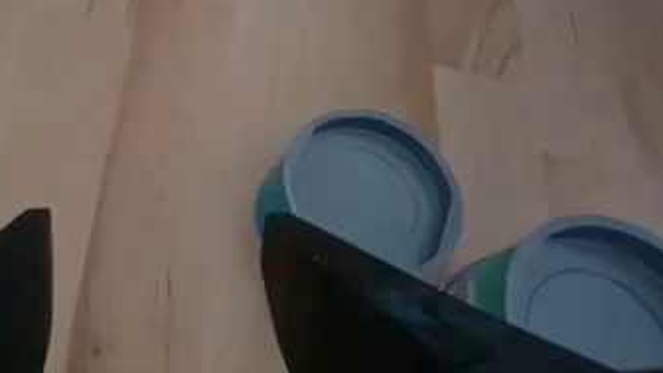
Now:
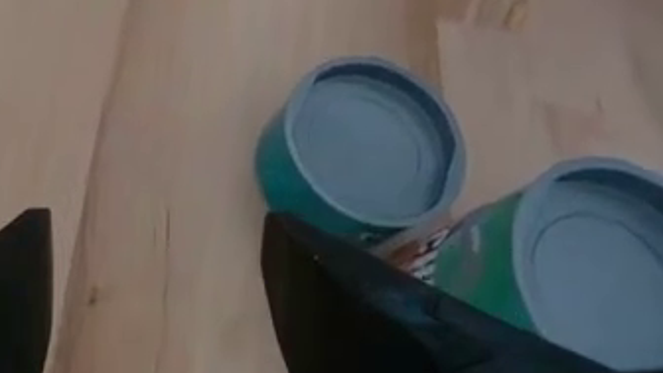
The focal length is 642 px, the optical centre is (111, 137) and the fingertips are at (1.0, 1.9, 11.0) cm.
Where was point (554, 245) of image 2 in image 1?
[548, 300]
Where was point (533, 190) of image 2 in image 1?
[527, 246]
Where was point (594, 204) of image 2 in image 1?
[588, 261]
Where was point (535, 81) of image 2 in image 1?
[532, 130]
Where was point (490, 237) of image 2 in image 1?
[484, 292]
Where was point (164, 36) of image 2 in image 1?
[165, 91]
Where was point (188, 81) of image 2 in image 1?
[188, 135]
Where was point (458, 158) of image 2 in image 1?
[455, 210]
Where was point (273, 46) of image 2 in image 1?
[272, 98]
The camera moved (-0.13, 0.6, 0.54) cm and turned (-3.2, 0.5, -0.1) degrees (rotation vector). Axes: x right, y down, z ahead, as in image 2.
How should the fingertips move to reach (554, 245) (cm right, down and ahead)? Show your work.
In image 1: (548, 300)
Lens distortion: small
With the camera's turn undone = (548, 300) rotated by (3.2, -0.5, 0.1) degrees = (534, 262)
Disparity in x = 534 - 554 = -20 px
Pixels from centre = 534 - 111 = 423 px
Depth = (focal length * move right - pixels from centre * move ahead) / disparity = (642 * (-0.13) - 423 * 0.54) / (-20) = (-83.46 - 228.42) / (-20) = -311.88 / (-20) = 15.6 cm
Right of the camera ~ 10.9 cm
Down from the camera ~ 2.7 cm
Offset = (right, down, depth) - fingertips = (10.9, 2.7, 15.6) - (1.0, 1.9, 11.0) = (9.9, 0.8, 4.6) cm
Between the fingers? no
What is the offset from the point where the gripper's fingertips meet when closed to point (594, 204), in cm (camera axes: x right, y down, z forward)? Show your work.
In image 1: (588, 261)
Lens distortion: small
With the camera's turn undone = (588, 261) rotated by (3.2, -0.5, 0.1) degrees = (575, 224)
Disparity in y = 224 - 204 = 20 px
Pixels from centre = 224 - 137 = 87 px
Depth = (focal length * move down - pixels from centre * move ahead) / disparity = (642 * 0.6 - 87 * 0.54) / 20 = (385.2 - 46.98) / 20 = 338.22 / 20 = 16.9 cm
Right of the camera ~ 12.9 cm
Down from the camera ~ 1.8 cm
Offset = (right, down, depth) - fingertips = (12.9, 1.8, 16.9) - (1.0, 1.9, 11.0) = (11.9, -0.1, 5.9) cm
Between the fingers? no
